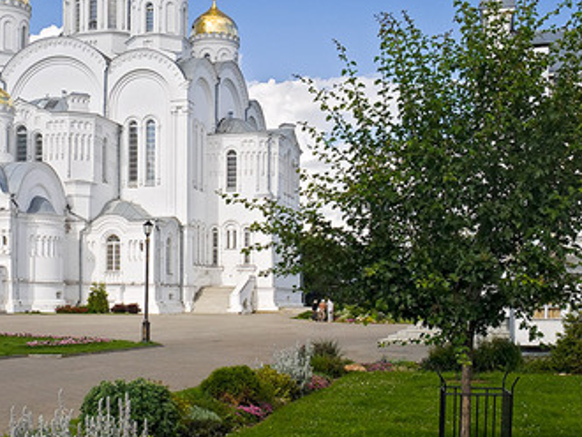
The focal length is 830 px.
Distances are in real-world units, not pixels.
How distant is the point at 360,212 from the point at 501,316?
4.76ft

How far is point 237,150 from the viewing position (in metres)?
54.2

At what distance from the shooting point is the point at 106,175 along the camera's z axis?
5100cm

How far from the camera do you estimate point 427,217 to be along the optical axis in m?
6.81

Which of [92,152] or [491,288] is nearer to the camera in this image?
[491,288]

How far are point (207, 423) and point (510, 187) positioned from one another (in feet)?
17.0

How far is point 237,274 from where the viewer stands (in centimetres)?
5310

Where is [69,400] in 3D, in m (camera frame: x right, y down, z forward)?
(-3.53, 2.92, 13.01)

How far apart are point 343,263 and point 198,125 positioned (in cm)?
4573

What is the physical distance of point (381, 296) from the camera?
693 cm

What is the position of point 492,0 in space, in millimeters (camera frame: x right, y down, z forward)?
(1696, -1839, 7309)

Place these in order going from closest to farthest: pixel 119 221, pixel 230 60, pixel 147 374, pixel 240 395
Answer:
pixel 240 395, pixel 147 374, pixel 119 221, pixel 230 60

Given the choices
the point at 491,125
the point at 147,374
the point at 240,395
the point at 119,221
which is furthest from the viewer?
the point at 119,221

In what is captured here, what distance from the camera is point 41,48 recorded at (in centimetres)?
5355

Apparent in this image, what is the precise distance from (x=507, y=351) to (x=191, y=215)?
3542 cm

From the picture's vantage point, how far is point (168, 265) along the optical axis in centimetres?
4846

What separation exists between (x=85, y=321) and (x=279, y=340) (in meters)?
13.6

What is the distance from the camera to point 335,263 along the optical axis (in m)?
7.12

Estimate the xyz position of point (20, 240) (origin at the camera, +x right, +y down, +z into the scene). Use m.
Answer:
(-14.96, 1.21, 45.05)

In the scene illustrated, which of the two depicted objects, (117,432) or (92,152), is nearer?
(117,432)

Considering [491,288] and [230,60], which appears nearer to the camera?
[491,288]

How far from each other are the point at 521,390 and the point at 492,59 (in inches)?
356

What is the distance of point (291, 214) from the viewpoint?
7.40 m
